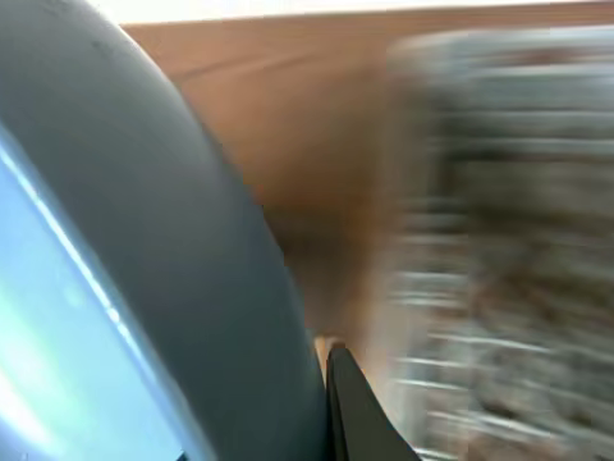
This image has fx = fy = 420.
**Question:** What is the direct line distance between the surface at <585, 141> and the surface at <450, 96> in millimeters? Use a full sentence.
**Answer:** The estimated distance from the surface at <450, 96> to the surface at <585, 141> is 118 mm.

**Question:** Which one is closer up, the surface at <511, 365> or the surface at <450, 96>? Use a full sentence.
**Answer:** Weighing the surface at <511, 365> against the surface at <450, 96> for camera distance, the nearer is the surface at <511, 365>.

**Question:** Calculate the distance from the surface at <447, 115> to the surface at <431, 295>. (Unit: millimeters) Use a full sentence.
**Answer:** The segment joining the surface at <447, 115> and the surface at <431, 295> has a length of 167 mm.

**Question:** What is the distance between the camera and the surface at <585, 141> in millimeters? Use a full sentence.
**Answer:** The estimated depth of the surface at <585, 141> from the camera is 353 mm.

